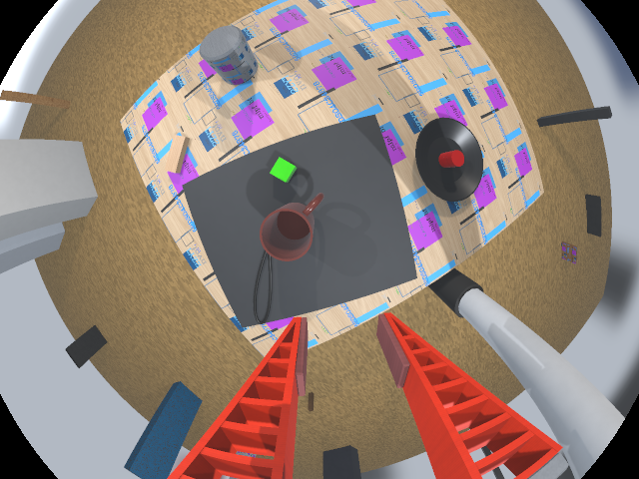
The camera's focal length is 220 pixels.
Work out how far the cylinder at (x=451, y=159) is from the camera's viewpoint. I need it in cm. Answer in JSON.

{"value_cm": 31.7}

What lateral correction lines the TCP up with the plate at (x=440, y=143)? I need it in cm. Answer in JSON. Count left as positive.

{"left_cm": -22.7}

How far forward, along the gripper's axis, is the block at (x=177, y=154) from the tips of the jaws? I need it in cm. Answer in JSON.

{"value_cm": 29.0}

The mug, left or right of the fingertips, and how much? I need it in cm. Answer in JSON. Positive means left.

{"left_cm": 6.0}

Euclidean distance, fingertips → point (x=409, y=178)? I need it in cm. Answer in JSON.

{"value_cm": 35.8}

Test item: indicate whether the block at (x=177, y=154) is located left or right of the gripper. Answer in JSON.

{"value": "left"}

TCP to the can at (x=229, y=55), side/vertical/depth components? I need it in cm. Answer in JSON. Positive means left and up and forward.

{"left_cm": 14.2, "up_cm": 27.7, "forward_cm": 19.9}

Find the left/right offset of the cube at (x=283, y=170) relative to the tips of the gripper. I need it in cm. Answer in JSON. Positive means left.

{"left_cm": 6.6}

